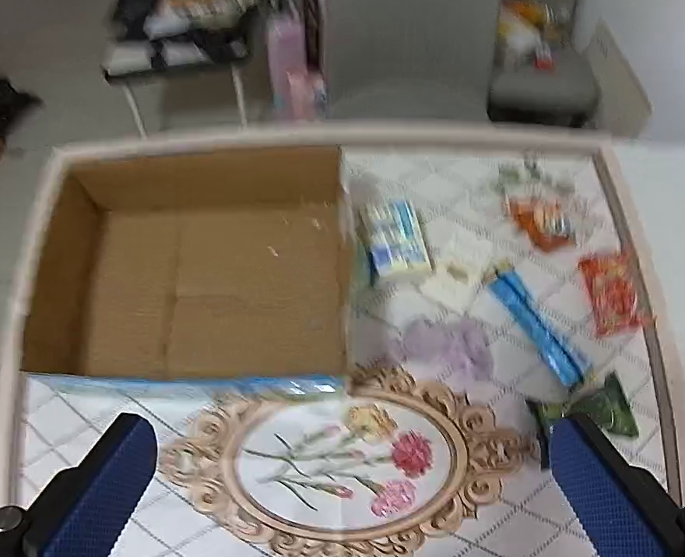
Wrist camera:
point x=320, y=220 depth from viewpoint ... 0.589 metres
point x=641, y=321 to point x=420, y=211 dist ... 0.325 metres
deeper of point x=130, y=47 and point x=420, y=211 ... Point x=130, y=47
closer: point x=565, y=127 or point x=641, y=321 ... Point x=641, y=321
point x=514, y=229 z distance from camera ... 0.597 metres
